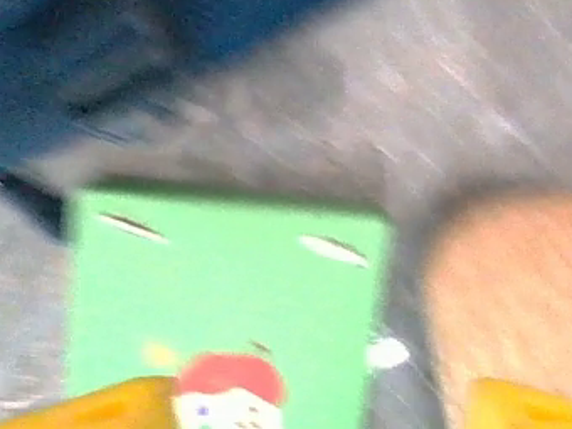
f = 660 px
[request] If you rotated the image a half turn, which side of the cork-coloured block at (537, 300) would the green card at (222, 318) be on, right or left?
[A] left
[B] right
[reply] [B]
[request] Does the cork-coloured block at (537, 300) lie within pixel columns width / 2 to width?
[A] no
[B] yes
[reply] [B]
